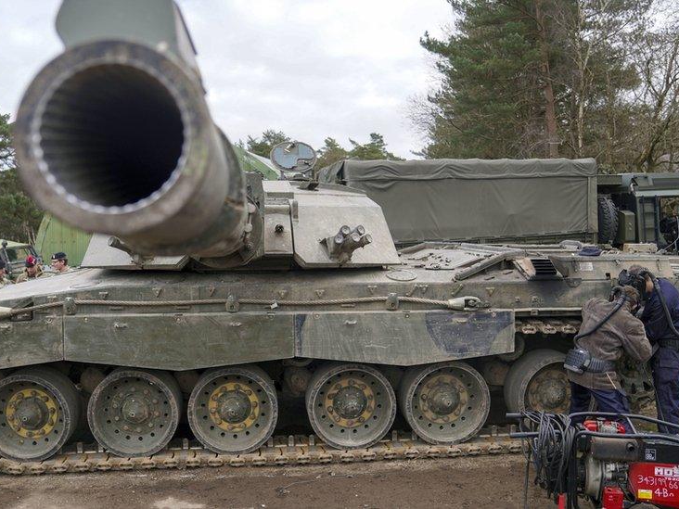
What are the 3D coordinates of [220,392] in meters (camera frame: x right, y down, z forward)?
(-1.22, 1.41, 6.11)

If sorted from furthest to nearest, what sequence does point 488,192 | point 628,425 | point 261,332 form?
point 488,192
point 261,332
point 628,425

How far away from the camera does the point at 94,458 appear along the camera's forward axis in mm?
5849

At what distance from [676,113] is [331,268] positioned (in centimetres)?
1824

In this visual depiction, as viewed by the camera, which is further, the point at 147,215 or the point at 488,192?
the point at 488,192

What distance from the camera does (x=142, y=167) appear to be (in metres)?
2.46

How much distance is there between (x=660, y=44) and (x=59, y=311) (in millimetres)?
20698

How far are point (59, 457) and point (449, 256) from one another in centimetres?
481

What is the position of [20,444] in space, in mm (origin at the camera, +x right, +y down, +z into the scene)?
(-3186, 1901, 5915)

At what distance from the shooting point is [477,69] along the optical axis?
21554mm

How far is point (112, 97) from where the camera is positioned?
88.1 inches

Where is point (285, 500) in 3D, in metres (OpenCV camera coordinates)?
(-0.48, 2.17, 5.30)

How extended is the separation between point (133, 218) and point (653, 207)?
16081mm

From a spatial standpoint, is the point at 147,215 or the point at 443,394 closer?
the point at 147,215

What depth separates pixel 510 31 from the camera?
70.0 ft

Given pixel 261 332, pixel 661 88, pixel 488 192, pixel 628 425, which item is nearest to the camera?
pixel 628 425

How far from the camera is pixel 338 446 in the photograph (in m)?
6.13

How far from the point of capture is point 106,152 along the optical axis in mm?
2359

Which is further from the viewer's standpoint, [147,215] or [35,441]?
[35,441]

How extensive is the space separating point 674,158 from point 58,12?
949 inches

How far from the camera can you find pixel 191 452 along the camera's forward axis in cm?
598

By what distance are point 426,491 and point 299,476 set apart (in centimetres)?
122

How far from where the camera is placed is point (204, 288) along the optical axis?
587 cm
